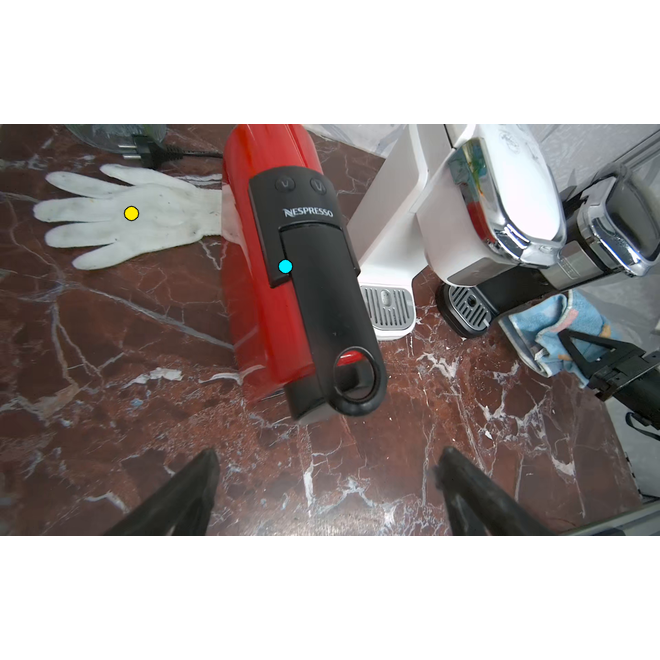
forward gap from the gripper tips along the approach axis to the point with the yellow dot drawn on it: 265 mm
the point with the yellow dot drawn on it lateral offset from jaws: 252 mm left
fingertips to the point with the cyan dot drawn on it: 24 mm left; 58 mm up; 68 mm forward
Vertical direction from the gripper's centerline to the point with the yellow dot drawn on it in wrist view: Up
